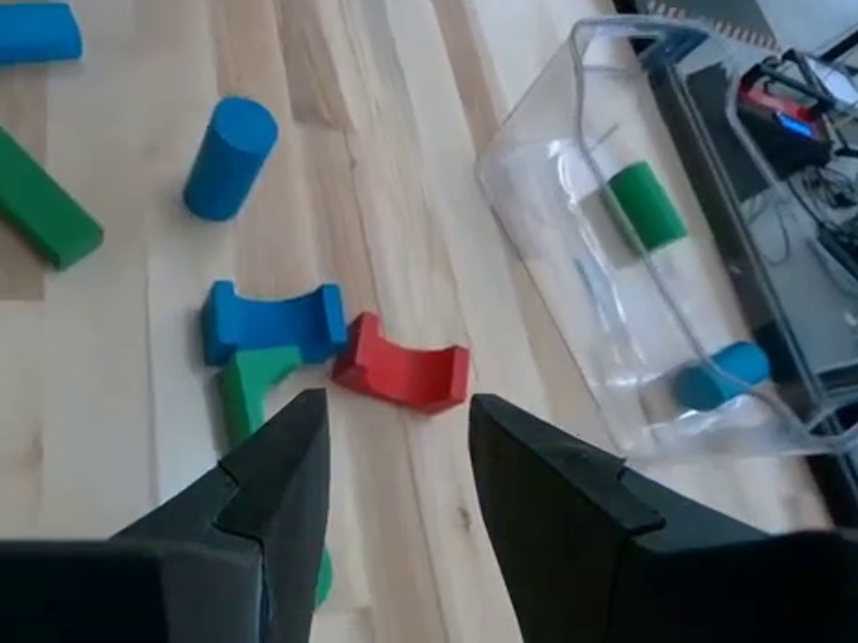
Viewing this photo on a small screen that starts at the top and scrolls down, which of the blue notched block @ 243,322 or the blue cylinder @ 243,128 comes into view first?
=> the blue cylinder
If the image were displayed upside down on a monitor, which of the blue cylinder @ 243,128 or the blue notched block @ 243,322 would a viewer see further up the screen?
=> the blue notched block
